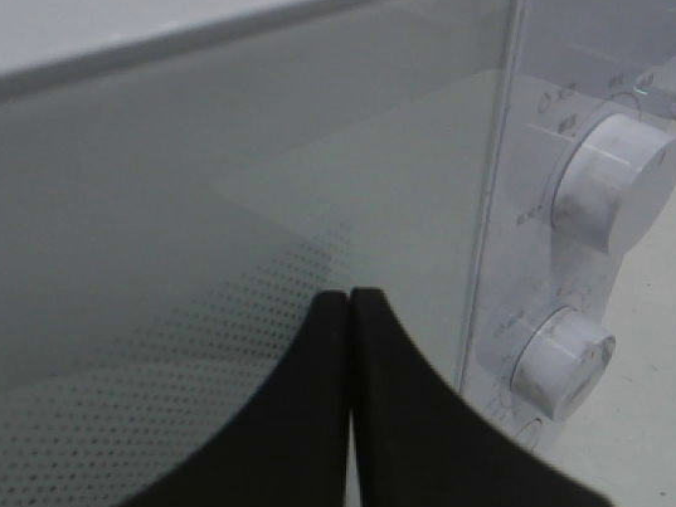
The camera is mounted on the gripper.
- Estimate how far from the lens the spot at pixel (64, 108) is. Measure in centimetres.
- ~7.6 centimetres.
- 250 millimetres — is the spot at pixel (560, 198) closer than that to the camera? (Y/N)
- Y.
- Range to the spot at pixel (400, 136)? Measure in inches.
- ~4.8 inches.
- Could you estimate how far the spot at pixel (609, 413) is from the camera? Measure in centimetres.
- ~34.0 centimetres.
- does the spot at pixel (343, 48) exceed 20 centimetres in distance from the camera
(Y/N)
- N.
